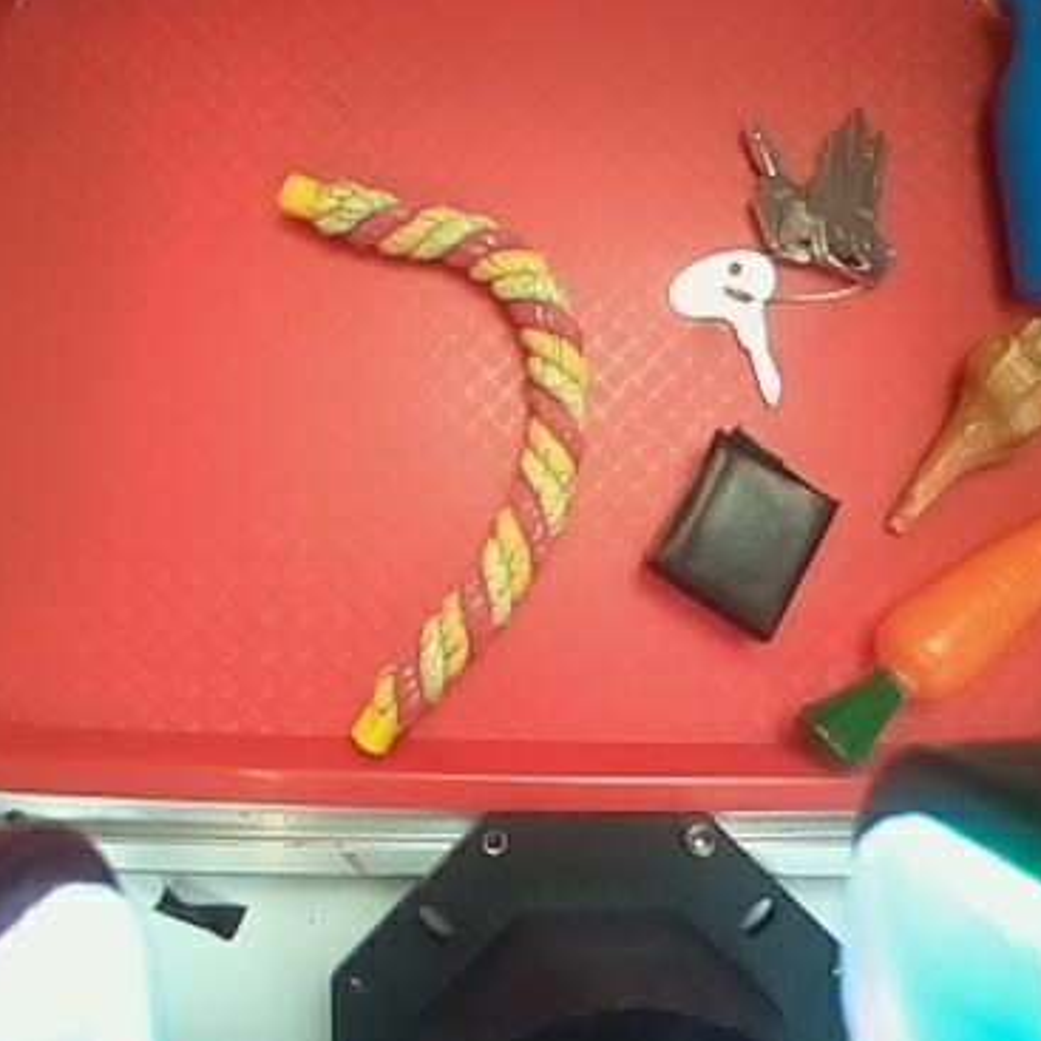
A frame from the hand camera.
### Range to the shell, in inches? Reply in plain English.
Depth: 11.2 inches.

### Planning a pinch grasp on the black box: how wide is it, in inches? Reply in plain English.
1.6 inches

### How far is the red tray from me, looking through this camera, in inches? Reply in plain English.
It's about 11.8 inches away.

